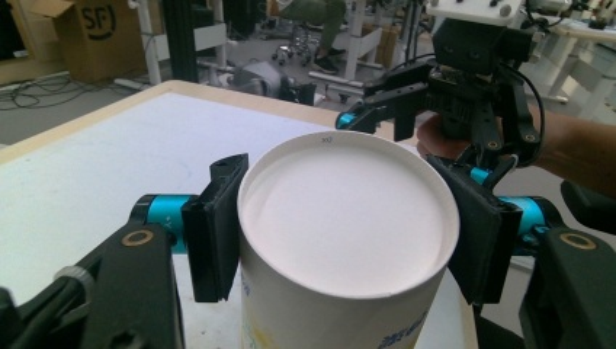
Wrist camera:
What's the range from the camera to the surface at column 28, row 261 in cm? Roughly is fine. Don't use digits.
twenty-six centimetres

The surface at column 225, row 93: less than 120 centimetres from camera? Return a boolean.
true

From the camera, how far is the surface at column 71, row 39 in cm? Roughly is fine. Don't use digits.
two hundred six centimetres

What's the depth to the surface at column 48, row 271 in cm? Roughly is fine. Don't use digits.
twenty-five centimetres

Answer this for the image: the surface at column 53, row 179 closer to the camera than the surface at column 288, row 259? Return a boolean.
false

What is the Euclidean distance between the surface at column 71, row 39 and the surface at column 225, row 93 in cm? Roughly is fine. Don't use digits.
two hundred eleven centimetres

